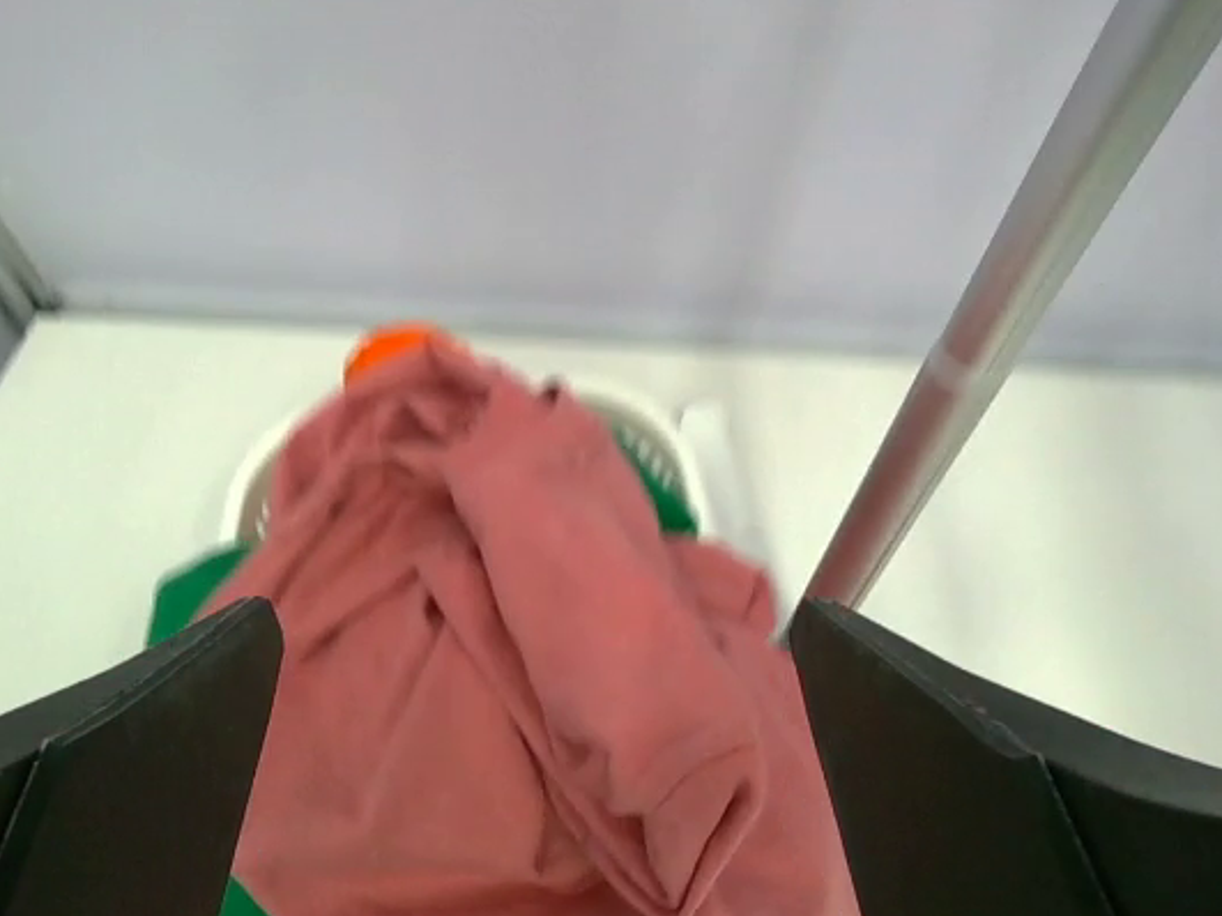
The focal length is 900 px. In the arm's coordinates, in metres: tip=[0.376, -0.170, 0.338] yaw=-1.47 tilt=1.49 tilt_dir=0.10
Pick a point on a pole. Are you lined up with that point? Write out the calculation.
Pole: pixel (1179, 3)
Where the gripper would land if lowered straight down: (554, 899)
Gap right in the image: about 0.123 m
Gap up in the image: about 0.110 m
Image right, in the arm's axes = (cos(yaw), sin(yaw)) = (cos(-1.47), sin(-1.47)) = (0.101, -0.995)
Image up, in the arm's axes = (-sin(yaw), cos(yaw)) = (0.995, 0.101)
Move = gap right * image right + gap up * image up = 0.123 * (0.101, -0.995) + 0.110 * (0.995, 0.101) = (0.122, -0.111) m
Target = tip + move = (0.376, -0.170) + (0.122, -0.111) = (0.498, -0.281) m
Distance to move = sqrt(0.122^2 + (-0.111)^2) = 0.165 m
Lined up (within 0.02 m)? 0.165 >= 0.02, so no
